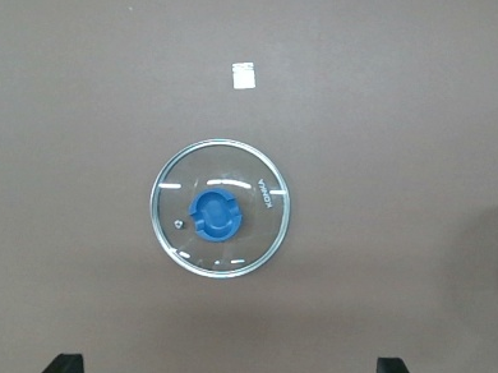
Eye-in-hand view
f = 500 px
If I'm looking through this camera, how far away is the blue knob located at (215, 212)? Somewhere near 56.5 cm.
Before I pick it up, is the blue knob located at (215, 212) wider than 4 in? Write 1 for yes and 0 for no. 0
